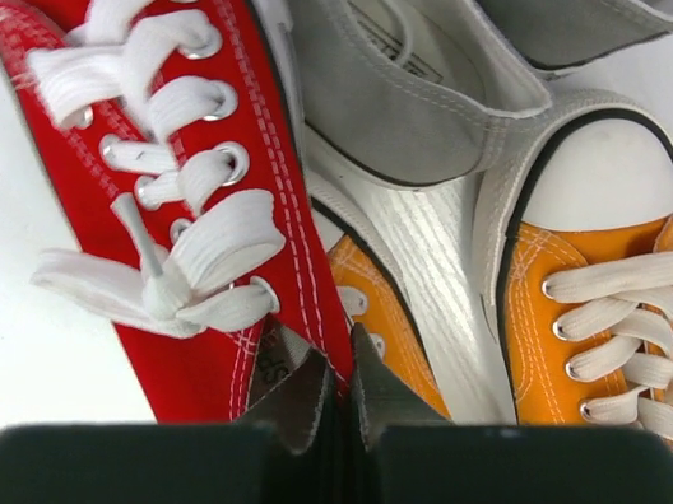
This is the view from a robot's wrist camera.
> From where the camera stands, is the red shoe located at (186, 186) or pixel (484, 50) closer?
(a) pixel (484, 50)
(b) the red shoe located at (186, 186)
(b) the red shoe located at (186, 186)
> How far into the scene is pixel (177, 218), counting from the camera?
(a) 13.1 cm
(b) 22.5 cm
(a) 13.1 cm
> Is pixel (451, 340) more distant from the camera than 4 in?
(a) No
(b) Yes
(b) Yes
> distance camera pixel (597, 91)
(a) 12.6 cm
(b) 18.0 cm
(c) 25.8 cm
(b) 18.0 cm
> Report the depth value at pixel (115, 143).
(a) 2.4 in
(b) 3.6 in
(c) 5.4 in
(c) 5.4 in
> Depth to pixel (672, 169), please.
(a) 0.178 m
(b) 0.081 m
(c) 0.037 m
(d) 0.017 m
(a) 0.178 m
